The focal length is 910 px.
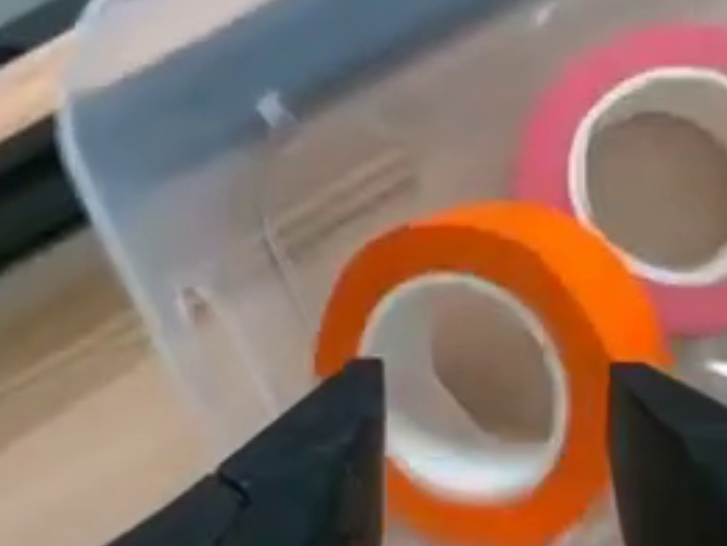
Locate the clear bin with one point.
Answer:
(215,59)

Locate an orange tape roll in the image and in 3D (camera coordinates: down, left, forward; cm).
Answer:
(483, 352), at (1.6, -2.4, 18.2)

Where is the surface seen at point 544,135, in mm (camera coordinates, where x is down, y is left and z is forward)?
(-27, -35, 173)

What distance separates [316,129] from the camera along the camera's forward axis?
8.07 inches

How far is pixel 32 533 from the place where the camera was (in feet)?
0.675

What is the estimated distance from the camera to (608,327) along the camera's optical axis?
14.8cm

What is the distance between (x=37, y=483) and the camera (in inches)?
8.14

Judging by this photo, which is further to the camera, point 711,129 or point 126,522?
point 126,522

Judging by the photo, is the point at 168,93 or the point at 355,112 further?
the point at 355,112

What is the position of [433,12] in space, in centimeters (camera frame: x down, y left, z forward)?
(-5.7, -1.5, 19.4)

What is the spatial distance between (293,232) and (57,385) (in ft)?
0.210

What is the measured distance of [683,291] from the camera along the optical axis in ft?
0.548

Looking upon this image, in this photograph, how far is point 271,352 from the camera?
204 mm

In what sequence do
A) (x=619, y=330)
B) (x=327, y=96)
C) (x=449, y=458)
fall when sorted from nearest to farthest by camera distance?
(x=619, y=330) → (x=449, y=458) → (x=327, y=96)

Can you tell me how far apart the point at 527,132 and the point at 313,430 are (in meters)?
0.106

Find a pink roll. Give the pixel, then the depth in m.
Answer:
(672, 168), 0.184 m

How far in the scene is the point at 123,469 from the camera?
205 mm

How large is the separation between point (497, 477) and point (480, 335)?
0.097ft

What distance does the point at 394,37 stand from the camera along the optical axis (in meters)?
0.195
